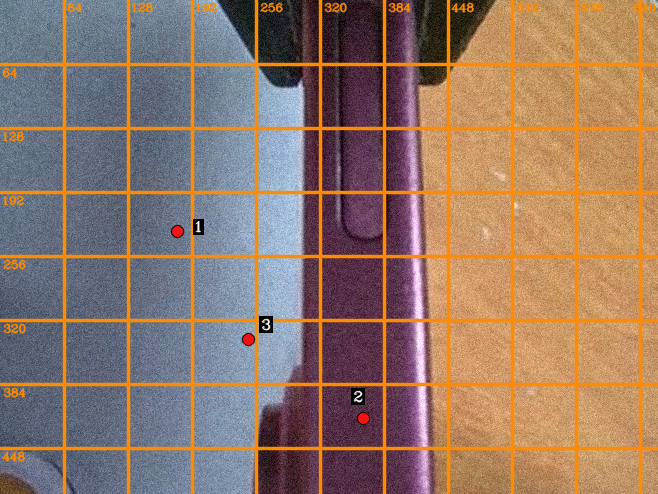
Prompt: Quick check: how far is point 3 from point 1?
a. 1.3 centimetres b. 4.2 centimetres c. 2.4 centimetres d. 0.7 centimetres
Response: c.

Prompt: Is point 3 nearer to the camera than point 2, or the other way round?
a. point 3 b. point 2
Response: b.

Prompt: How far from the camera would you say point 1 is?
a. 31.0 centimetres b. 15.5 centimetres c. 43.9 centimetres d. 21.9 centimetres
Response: b.

